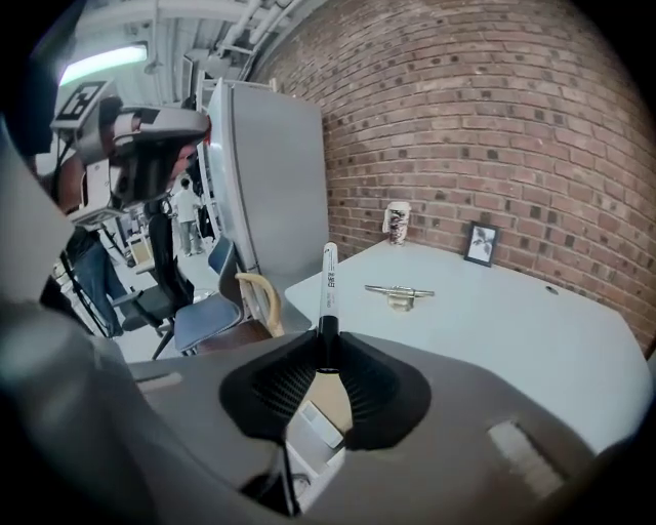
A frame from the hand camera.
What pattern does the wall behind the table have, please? Rows of bricks
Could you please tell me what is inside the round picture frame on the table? The frame is rectangular, not round.
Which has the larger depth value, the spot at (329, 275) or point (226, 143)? point (226, 143)
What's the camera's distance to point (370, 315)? 30.2 cm
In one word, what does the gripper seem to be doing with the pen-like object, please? Holding
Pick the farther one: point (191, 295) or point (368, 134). point (191, 295)
